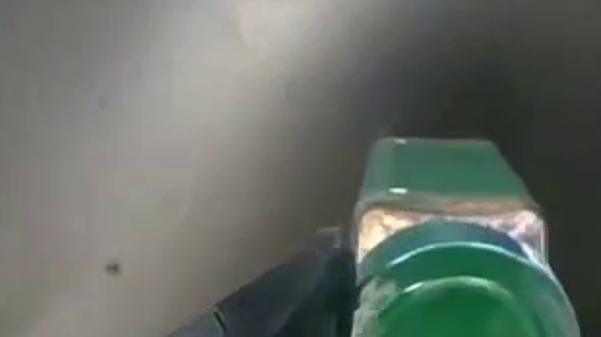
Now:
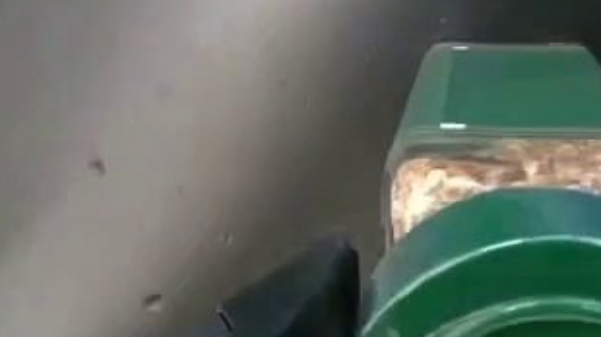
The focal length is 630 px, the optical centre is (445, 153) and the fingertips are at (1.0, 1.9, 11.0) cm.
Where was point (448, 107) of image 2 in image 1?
[394, 178]
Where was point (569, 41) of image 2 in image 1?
[479, 138]
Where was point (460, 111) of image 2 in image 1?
[402, 180]
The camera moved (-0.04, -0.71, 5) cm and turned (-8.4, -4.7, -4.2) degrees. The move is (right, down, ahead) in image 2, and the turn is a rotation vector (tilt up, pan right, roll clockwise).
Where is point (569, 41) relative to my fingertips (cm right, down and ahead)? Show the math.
Same point in image 1: (479, 138)
Lens distortion: small
With the camera's turn undone = (479, 138) rotated by (8.4, 4.7, 4.2) degrees = (537, 49)
Disparity in x = 537 - 569 = -32 px
Pixels from centre = 537 - 445 = 92 px
Depth = (focal length * move right - pixels from centre * move ahead) / disparity = (630 * (-0.04) - 92 * 5) / (-32) = (-25.2 - 460) / (-32) = -485.2 / (-32) = 15.2 cm
Right of the camera = (x - centre x) * depth / focal length = (569 - 445) * 15.2 / 630 = 3.0 cm
Down from the camera = (y - centre y) * depth / focal length = (41 - 153) * 15.2 / 630 = -2.7 cm
From the fingertips = (right, down, depth) - fingertips = (3.0, -2.7, 15.2) - (1.0, 1.9, 11.0) = (2.0, -4.6, 4.2) cm
Between the fingers? no
